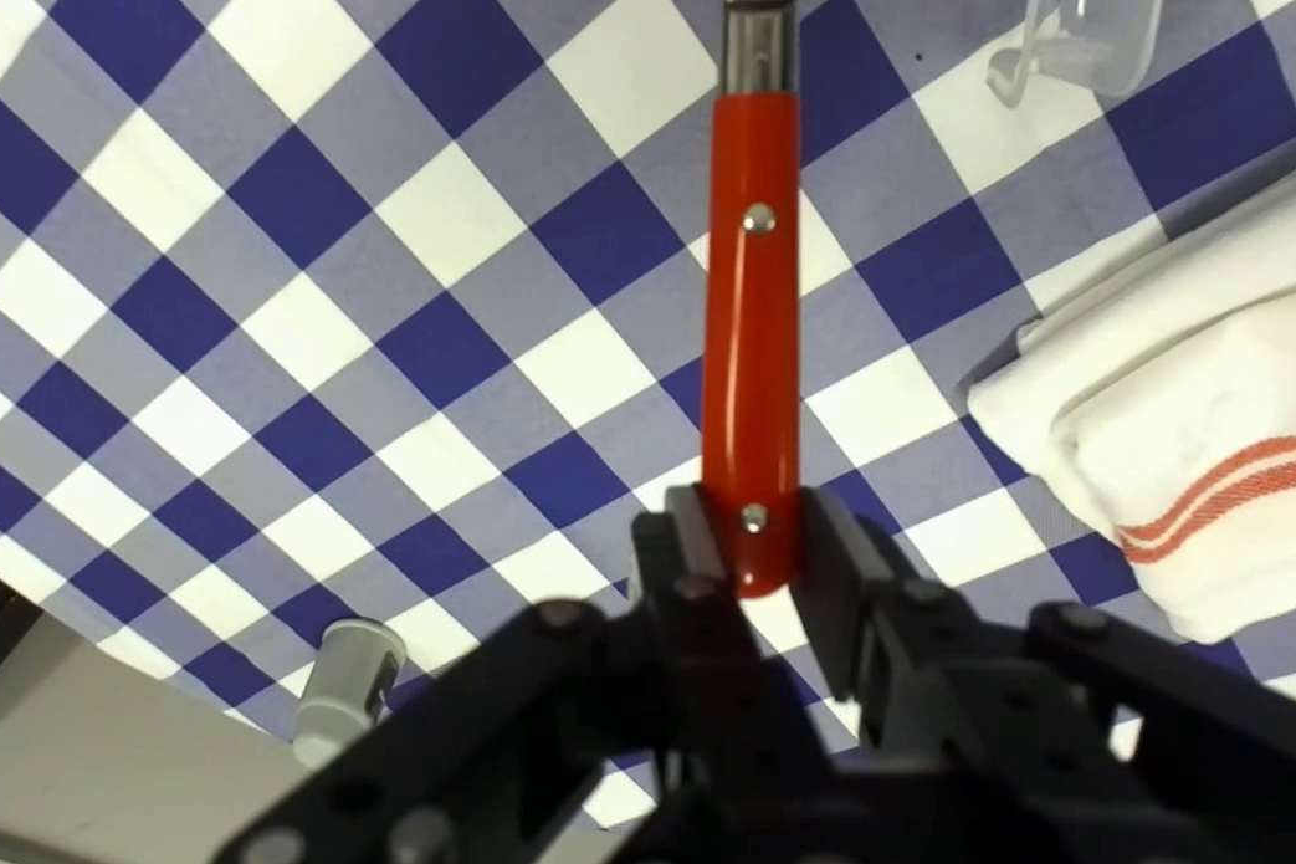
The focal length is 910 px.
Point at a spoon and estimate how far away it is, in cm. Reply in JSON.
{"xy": [752, 311], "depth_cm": 15.6}
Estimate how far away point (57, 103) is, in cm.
34.2
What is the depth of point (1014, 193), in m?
0.30
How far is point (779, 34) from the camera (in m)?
0.15
